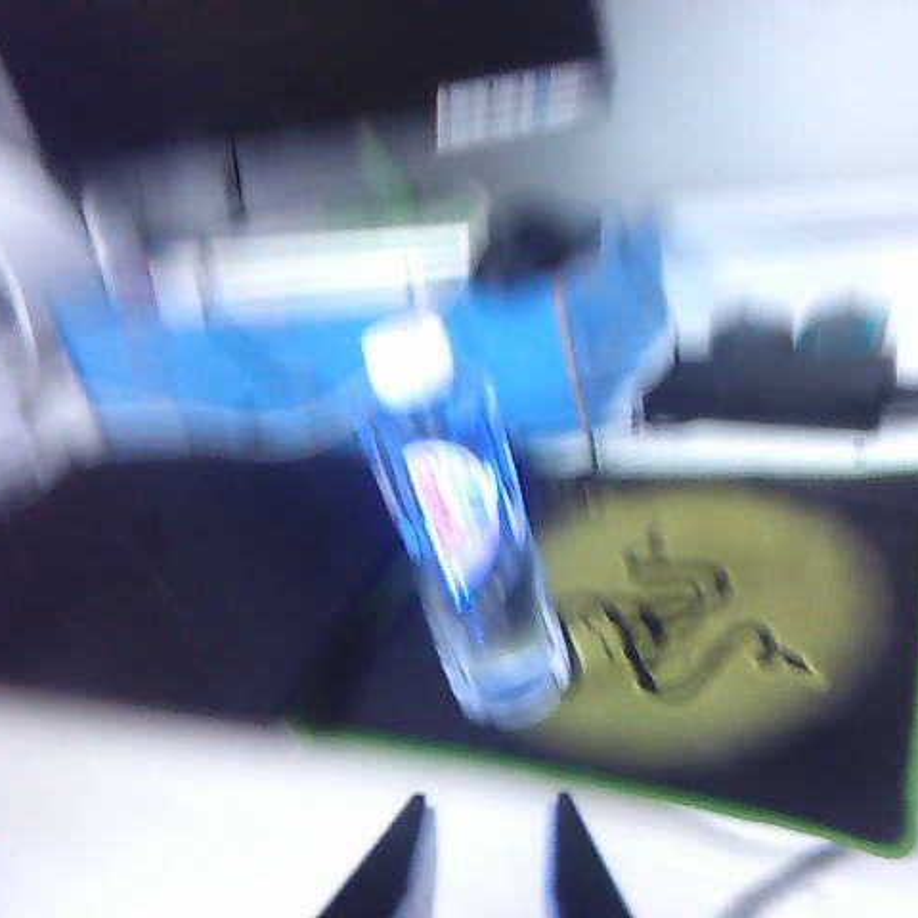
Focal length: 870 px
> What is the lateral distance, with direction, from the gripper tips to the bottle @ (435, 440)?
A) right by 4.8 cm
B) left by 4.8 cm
B) left by 4.8 cm
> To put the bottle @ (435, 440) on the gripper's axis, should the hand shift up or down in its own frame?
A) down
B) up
A) down
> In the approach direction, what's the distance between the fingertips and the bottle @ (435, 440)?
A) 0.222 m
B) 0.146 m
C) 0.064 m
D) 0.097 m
A) 0.222 m
